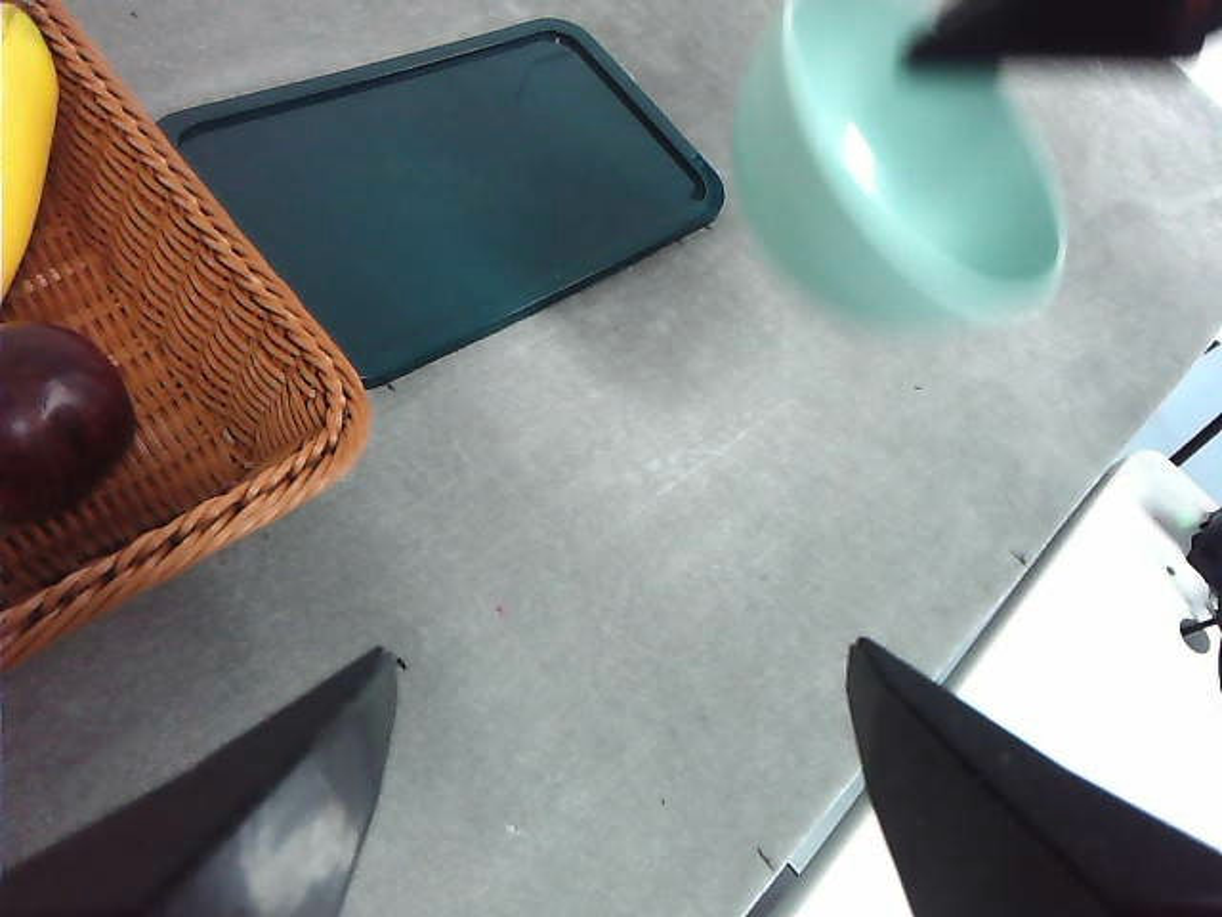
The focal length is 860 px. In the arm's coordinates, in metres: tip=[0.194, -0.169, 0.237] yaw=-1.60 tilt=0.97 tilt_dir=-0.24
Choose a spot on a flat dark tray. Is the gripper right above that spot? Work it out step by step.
Flat dark tray: at (430, 182)
Where the gripper would land: (450, 886)
Offset right in the image: about -0.045 m
Offset up in the image: about 0.315 m
Image right, in the arm's axes = (cos(yaw), sin(yaw)) = (cos(-1.60), sin(-1.60)) = (-0.029, -1.000)
Image up, in the arm's axes = (-sin(yaw), cos(yaw)) = (1.000, -0.029)
Move = offset right * image right + offset up * image up = -0.045 * (-0.029, -1.000) + 0.315 * (1.000, -0.029) = (0.316, 0.036) m
Goal = tip + move = (0.194, -0.169) + (0.316, 0.036) = (0.510, -0.133) m
Length of the move = sqrt(0.316^2 + 0.036^2) = 0.318 m
Lined up (within 0.02 m)? 0.318 >= 0.02, so no
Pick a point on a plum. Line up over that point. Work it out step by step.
Plum: at (56, 419)
Where the gripper would land: (450, 886)
Offset right in the image: about -0.138 m
Offset up in the image: about 0.114 m
Image right, in the arm's axes = (cos(yaw), sin(yaw)) = (cos(-1.60), sin(-1.60)) = (-0.029, -1.000)
Image up, in the arm's axes = (-sin(yaw), cos(yaw)) = (1.000, -0.029)
Move = offset right * image right + offset up * image up = -0.138 * (-0.029, -1.000) + 0.114 * (1.000, -0.029) = (0.118, 0.135) m
Goal = tip + move = (0.194, -0.169) + (0.118, 0.135) = (0.312, -0.034) m
Length of the move = sqrt(0.118^2 + 0.135^2) = 0.179 m
Lined up before moving (within 0.02 m)? 0.179 >= 0.02, so no
